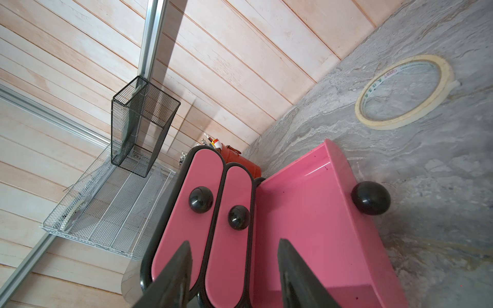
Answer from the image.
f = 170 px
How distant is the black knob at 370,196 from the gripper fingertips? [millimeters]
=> 143 mm
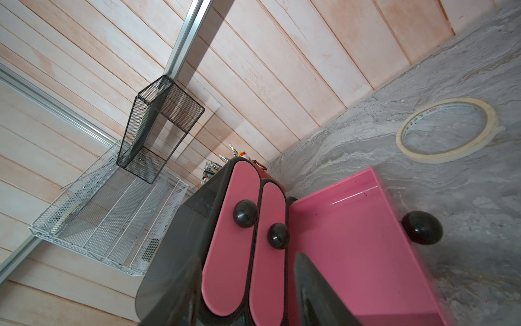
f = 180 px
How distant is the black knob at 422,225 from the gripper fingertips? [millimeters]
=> 188 mm
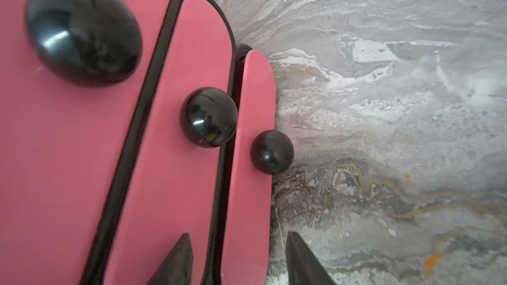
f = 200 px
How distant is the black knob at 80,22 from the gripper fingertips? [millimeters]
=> 102 mm
